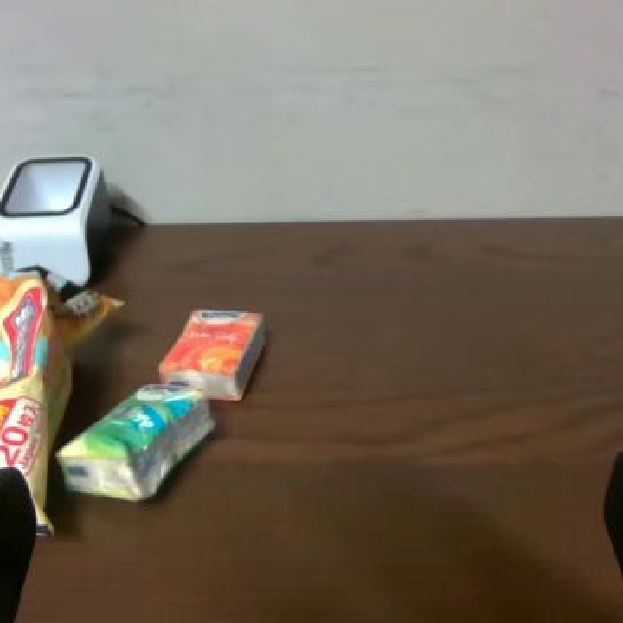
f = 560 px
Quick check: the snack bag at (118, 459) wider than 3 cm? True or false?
True.
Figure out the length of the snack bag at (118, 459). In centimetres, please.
About 8.1 cm.
